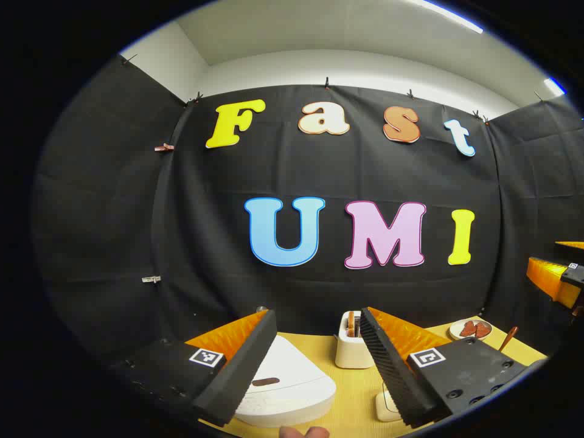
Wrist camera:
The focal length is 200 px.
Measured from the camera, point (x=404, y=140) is 28.3 in away.
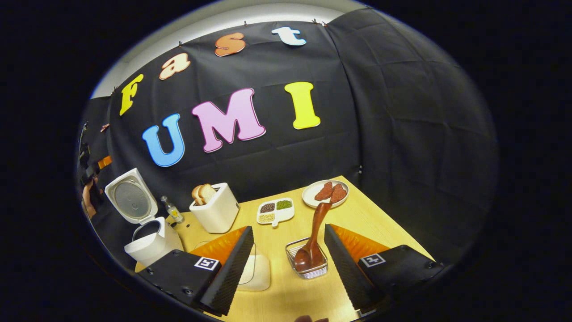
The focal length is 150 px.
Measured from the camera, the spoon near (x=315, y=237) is 10.4 in away.
